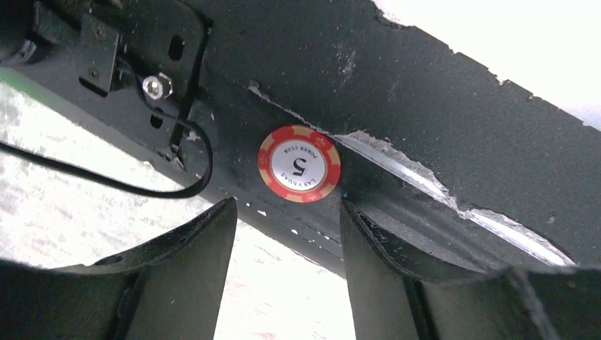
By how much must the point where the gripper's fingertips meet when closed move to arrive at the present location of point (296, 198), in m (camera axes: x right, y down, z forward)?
(0.005, -0.004, 0.005)

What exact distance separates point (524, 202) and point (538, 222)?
0.01m

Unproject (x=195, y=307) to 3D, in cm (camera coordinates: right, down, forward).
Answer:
(-3.2, 4.1, 9.3)

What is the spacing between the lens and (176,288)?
0.08 metres

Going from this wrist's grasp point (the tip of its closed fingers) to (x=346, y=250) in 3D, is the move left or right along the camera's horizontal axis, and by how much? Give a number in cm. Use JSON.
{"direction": "right", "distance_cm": 2.6}

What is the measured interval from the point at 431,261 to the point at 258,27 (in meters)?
0.11

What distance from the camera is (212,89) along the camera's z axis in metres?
0.14

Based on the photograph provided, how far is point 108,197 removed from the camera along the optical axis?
0.19 meters

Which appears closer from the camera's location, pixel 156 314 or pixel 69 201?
pixel 156 314

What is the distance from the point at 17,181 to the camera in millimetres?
205

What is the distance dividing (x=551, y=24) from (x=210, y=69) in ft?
0.42

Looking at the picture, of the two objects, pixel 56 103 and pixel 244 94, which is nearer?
pixel 244 94

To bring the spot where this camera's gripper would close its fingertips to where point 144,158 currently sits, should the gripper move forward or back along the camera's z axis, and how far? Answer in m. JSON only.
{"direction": "forward", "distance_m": 0.022}

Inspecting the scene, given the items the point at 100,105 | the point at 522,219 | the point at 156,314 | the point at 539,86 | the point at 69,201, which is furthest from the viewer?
the point at 69,201

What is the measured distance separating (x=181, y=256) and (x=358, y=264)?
0.06m

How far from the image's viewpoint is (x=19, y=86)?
0.17m

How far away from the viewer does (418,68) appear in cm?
11.6

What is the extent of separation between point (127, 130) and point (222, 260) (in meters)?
0.09

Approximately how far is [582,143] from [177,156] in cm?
17.8

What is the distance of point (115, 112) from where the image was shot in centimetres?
15.2

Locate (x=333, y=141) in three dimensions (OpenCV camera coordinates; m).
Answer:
(0.015, -0.014, 0.137)

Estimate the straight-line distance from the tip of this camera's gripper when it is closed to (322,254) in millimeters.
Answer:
40

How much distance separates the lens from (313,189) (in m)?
0.15

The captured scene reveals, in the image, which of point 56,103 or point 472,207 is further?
point 56,103

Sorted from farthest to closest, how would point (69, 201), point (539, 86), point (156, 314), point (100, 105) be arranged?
point (69, 201) > point (100, 105) > point (539, 86) > point (156, 314)

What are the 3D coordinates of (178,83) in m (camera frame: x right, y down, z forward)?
(-0.054, -0.039, 0.135)

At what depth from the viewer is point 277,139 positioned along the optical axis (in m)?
0.14
